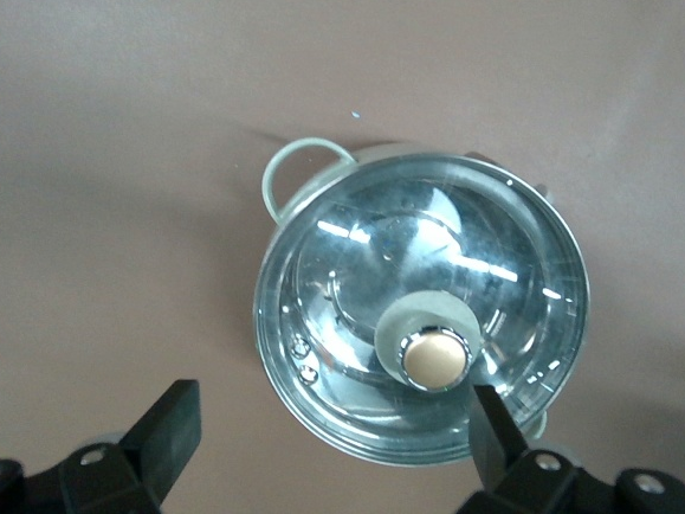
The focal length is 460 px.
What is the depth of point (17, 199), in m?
0.429
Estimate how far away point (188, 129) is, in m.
0.426
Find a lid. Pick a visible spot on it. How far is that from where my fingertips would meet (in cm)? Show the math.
Where the fingertips would meet: pixel (335, 408), depth: about 16.4 cm
Lid: pixel (427, 277), depth: about 41.8 cm
Forward = object depth - fingertip depth = 41.8 - 16.4 = 25.4 cm
Right of the fingertips: about 6.8 cm
Down from the fingertips: about -2.3 cm
Total distance = sqrt(forward^2 + right^2 + down^2) = sqrt(25.4^2 + 6.8^2 + (-2.3)^2) = 26.4 cm
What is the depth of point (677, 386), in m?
0.511
